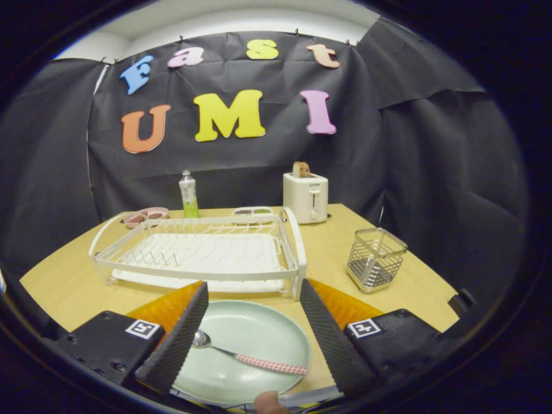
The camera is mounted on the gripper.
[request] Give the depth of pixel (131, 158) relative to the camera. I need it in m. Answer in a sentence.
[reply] That's 0.737 m.
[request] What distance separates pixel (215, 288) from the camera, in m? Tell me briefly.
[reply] 0.271 m.
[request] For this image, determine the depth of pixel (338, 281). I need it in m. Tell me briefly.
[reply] 0.311 m.
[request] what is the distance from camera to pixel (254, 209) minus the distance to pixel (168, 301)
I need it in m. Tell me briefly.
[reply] By about 0.699 m.
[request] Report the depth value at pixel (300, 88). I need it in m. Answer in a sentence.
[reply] The depth is 0.792 m.
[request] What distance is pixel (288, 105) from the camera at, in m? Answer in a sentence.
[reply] It's roughly 0.811 m from the lens.
